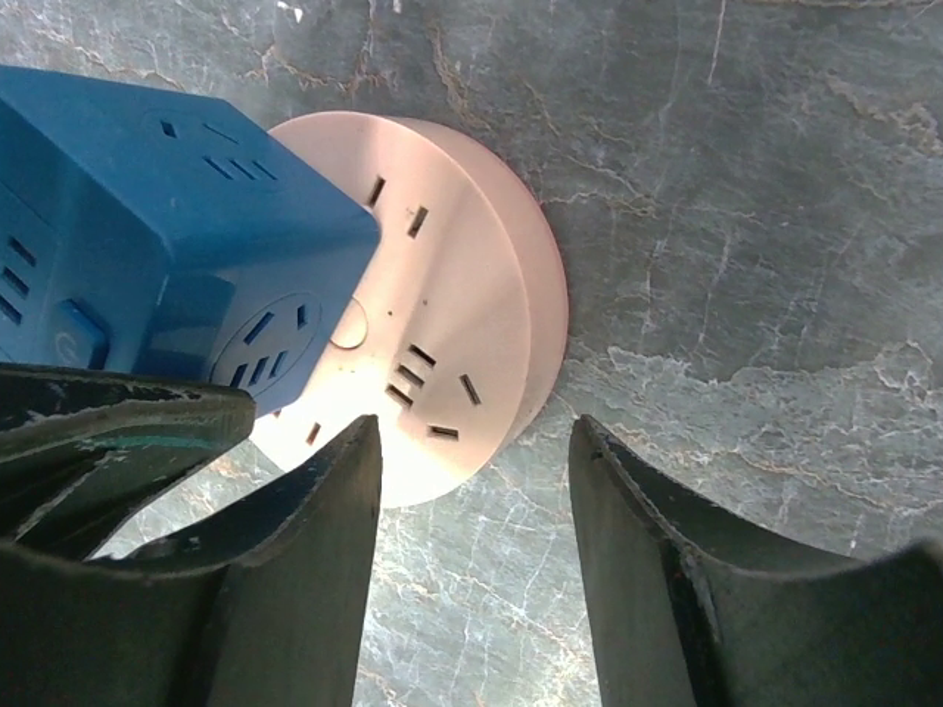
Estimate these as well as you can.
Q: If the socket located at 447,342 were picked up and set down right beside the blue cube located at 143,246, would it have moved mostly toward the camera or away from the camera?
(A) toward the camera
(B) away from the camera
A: (A)
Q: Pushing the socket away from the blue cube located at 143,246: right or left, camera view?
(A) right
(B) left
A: (A)
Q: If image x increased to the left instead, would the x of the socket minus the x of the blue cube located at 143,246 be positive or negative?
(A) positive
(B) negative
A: (B)
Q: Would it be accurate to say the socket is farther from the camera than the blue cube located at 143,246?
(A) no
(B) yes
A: (B)
